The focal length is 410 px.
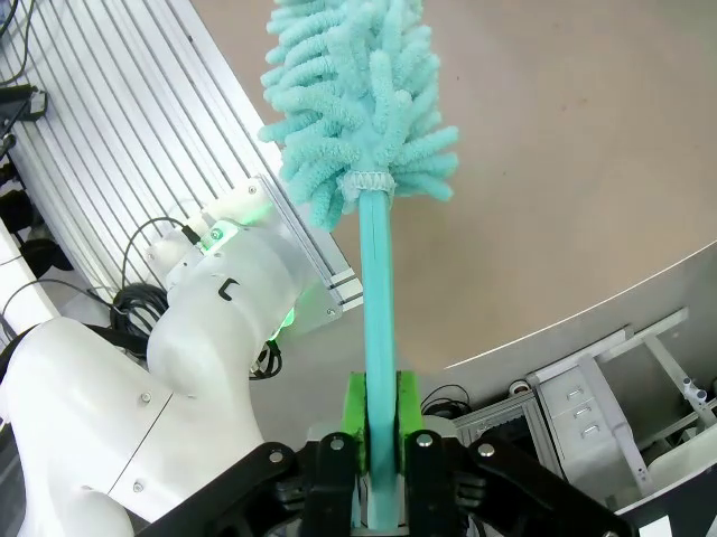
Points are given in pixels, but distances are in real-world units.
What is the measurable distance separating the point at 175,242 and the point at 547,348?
4.393ft

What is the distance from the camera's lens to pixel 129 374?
0.932 ft

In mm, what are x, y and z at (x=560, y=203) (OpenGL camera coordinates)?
(207, 75, -369)

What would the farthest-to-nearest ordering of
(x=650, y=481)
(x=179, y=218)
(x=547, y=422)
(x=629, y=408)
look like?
(x=629, y=408)
(x=547, y=422)
(x=650, y=481)
(x=179, y=218)

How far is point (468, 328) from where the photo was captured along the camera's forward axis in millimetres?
443

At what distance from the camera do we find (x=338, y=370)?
1533 mm

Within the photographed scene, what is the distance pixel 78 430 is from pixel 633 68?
577 millimetres

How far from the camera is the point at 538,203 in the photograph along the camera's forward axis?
37.2 centimetres

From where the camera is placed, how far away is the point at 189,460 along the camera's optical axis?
0.871ft

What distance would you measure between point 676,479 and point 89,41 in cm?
166.4

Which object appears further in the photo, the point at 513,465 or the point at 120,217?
the point at 120,217

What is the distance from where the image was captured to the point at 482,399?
1525mm

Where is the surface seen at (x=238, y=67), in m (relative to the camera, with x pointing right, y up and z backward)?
(-0.113, 0.200, -0.338)

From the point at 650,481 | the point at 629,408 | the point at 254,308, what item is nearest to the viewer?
the point at 254,308

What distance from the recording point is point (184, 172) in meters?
0.529

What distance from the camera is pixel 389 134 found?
11.7cm

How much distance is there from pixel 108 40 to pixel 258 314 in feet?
1.547

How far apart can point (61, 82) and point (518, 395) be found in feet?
5.356

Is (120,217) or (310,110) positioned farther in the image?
(120,217)

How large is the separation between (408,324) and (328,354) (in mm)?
1095

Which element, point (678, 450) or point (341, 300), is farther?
point (678, 450)

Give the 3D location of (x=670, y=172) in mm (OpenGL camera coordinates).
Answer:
(343, 115, -336)

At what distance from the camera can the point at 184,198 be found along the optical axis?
1.790 ft
